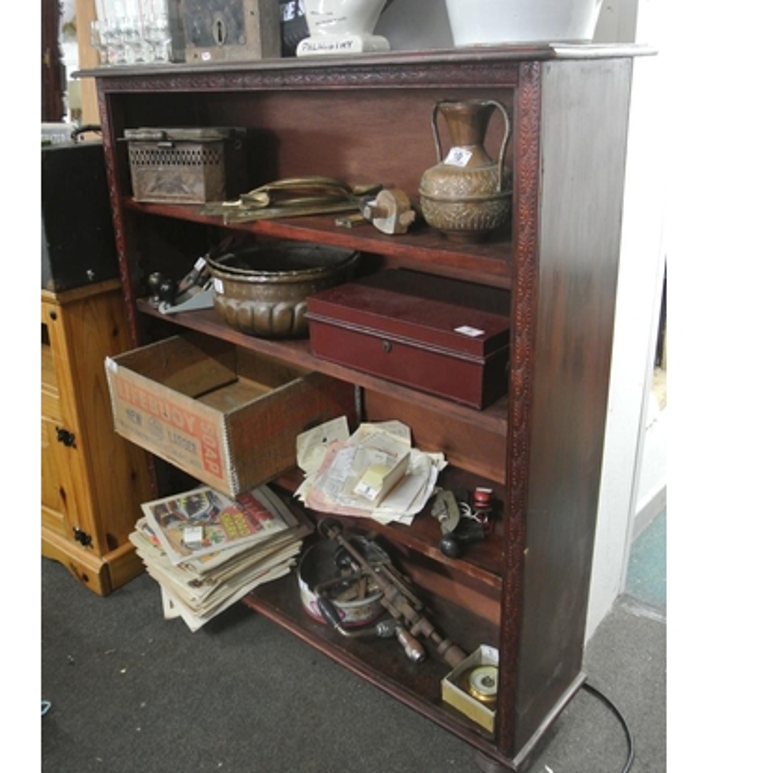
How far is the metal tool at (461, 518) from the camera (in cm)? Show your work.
Edges: (451, 490), (451, 557)
Actual size parallel to the image plane: about 13.0 cm
Size in pixels = 557 - 490 = 67 px
Focal length: about 750 px
Depth = focal length * actual size / size in pixels = 750 * 13.0 / 67 = 145.5 cm
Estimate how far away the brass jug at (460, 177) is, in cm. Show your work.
Edges: (465, 100), (465, 238)
Actual size parallel to the image plane: about 21.6 cm
Size in pixels = 238 - 100 = 138 px
Depth = focal length * actual size / size in pixels = 750 * 21.6 / 138 = 117.4 cm
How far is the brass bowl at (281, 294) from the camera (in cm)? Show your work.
Edges: (207, 261), (358, 261)
Actual size parallel to the image plane: about 30.6 cm
Size in pixels = 358 - 207 = 151 px
Depth = focal length * actual size / size in pixels = 750 * 30.6 / 151 = 152.0 cm
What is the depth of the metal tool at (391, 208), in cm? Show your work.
Edges: (361, 211), (415, 211)
Actual size parallel to the image plane: about 9.3 cm
Size in pixels = 415 - 361 = 54 px
Depth = focal length * actual size / size in pixels = 750 * 9.3 / 54 = 129.2 cm
